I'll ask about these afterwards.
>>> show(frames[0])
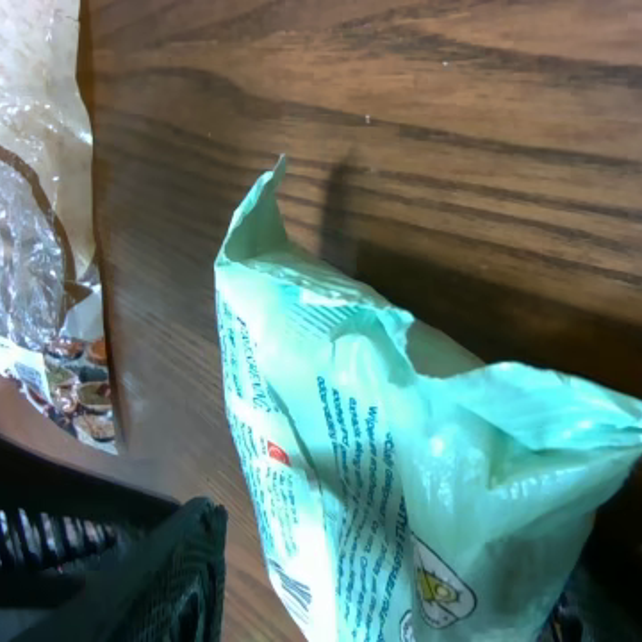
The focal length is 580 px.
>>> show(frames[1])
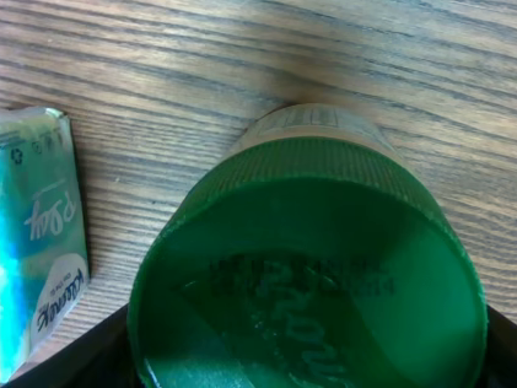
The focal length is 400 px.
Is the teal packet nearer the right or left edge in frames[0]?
right
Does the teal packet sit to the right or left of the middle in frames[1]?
left
